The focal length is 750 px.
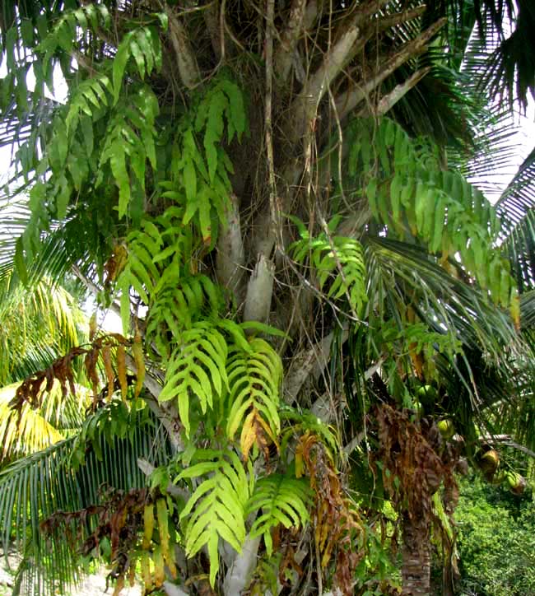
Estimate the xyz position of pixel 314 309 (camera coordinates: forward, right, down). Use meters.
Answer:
(3.12, 0.20, 0.05)

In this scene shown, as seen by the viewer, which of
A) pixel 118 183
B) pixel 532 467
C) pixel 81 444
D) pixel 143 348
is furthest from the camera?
pixel 532 467

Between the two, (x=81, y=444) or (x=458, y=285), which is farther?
(x=81, y=444)

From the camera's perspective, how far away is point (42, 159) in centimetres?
254

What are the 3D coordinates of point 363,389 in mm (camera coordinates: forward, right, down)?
(3229, 414, 396)

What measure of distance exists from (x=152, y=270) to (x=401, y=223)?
963 mm

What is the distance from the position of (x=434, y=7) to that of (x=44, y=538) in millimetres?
3405

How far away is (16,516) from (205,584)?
70.3 inches

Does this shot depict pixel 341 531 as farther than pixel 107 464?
No

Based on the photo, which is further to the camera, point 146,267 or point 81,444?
point 81,444

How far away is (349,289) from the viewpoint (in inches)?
116

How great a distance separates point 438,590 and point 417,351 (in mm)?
11080

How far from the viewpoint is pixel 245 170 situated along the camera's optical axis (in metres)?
3.11

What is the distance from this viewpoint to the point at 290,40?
2.87 meters

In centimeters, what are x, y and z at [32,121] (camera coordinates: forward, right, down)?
(349, -110, -82)

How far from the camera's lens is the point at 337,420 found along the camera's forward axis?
9.61ft

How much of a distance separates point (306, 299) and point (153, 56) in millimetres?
1141

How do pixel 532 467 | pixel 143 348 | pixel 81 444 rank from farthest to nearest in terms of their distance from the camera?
pixel 532 467 > pixel 81 444 > pixel 143 348

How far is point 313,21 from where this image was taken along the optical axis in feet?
9.96

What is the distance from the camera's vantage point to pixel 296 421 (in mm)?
2738

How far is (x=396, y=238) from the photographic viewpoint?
12.0ft

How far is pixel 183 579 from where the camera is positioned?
294 cm

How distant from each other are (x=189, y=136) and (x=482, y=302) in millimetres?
1374
